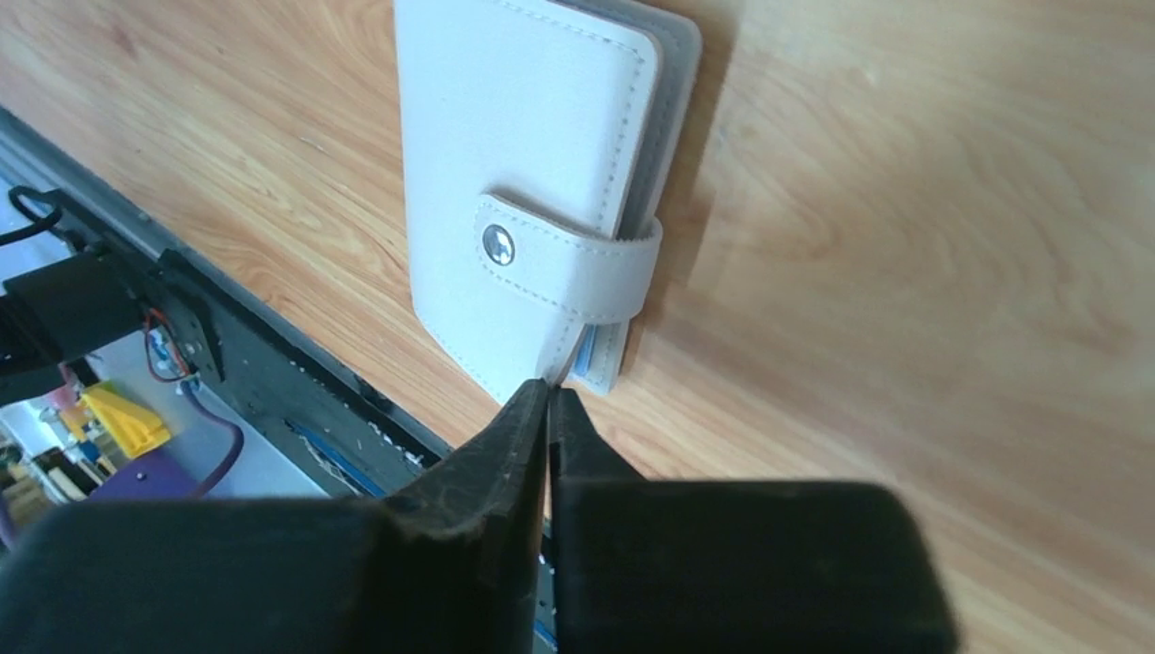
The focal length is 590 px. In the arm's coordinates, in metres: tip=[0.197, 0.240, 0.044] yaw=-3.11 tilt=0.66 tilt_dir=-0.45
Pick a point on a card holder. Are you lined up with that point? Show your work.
Card holder: pixel (546, 85)
Going straight down, the gripper lands at: (588, 358)
Gap right in the image ≈ -0.005 m
Gap up in the image ≈ 0.072 m
Image right, in the arm's axes = (cos(yaw), sin(yaw)) = (cos(-3.11), sin(-3.11)) = (-1.000, -0.032)
Image up, in the arm's axes = (-sin(yaw), cos(yaw)) = (0.032, -1.000)
Move = gap right × image right + gap up × image up = -0.005 × (-1.000, -0.032) + 0.072 × (0.032, -1.000) = (0.007, -0.072) m
Goal = tip + move = (0.197, 0.240) + (0.007, -0.072) = (0.204, 0.168) m
Length of the move = √(0.007² + (-0.072)²) = 0.072 m
Lined up (within 0.02 m)? 0.072 ≥ 0.02, so no
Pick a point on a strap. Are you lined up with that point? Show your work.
Strap: pixel (571, 269)
Going straight down, the gripper lands at: (588, 358)
Gap right in the image ≈ 0.005 m, after correcting for the viewing angle (in raw pixels, the point is left of the landing spot)
Gap up in the image ≈ 0.036 m
Image right, in the arm's axes = (cos(yaw), sin(yaw)) = (cos(-3.11), sin(-3.11)) = (-1.000, -0.032)
Image up, in the arm's axes = (-sin(yaw), cos(yaw)) = (0.032, -1.000)
Move = gap right × image right + gap up × image up = 0.005 × (-1.000, -0.032) + 0.036 × (0.032, -1.000) = (-0.004, -0.036) m
Goal = tip + move = (0.197, 0.240) + (-0.004, -0.036) = (0.193, 0.204) m
Length of the move = √((-0.004)² + (-0.036)²) = 0.036 m
Lined up (within 0.02 m)? 0.036 ≥ 0.02, so no
